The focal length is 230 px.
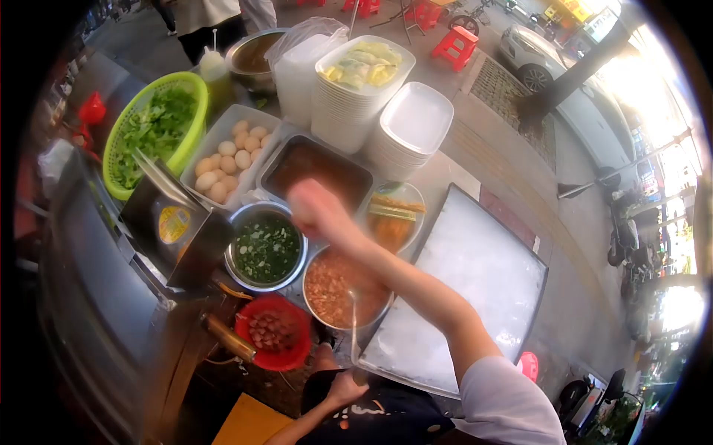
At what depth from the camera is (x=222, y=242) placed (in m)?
0.416

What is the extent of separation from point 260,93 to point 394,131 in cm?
46.8

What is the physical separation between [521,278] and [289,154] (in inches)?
31.74

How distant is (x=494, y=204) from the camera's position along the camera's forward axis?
0.682 m

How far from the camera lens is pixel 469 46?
189.6 centimetres

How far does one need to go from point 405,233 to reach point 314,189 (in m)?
0.307

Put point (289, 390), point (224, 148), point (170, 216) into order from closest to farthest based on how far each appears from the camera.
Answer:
point (170, 216) < point (224, 148) < point (289, 390)

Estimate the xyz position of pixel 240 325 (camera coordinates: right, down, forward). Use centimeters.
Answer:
(-55.1, 44.0, 85.2)

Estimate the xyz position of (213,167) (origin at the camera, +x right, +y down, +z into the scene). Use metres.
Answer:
(-0.377, -0.152, 0.470)

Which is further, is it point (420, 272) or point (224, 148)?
point (224, 148)

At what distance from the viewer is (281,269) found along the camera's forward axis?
484 millimetres

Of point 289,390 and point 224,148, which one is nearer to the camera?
point 224,148

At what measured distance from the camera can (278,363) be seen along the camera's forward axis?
36.96 inches

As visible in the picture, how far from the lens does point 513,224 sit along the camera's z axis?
677mm

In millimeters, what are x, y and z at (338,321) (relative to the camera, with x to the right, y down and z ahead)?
(-50, 187, 426)

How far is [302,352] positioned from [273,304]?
0.264m

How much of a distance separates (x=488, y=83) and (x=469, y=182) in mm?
3042

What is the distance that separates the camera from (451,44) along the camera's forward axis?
2.207 meters

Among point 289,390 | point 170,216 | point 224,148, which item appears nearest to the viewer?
point 170,216

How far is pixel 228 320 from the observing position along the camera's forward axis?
2.632ft

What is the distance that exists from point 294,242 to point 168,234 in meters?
0.277

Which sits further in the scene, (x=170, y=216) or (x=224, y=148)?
(x=224, y=148)

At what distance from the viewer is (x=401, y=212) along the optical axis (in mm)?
569
